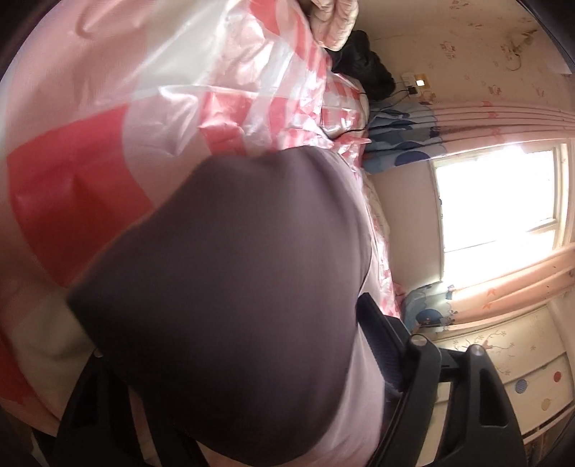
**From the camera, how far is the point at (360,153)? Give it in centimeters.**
92.8 centimeters from the camera.

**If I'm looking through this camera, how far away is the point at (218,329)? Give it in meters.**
The point at (218,329) sits about 0.069 meters away.

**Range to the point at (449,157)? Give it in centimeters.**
That's 99.4 centimeters.

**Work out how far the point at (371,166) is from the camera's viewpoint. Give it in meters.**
0.982 meters, roughly.

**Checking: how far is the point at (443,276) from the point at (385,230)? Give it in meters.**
Roughly 0.658 meters in a straight line.

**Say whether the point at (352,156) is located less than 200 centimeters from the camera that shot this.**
Yes

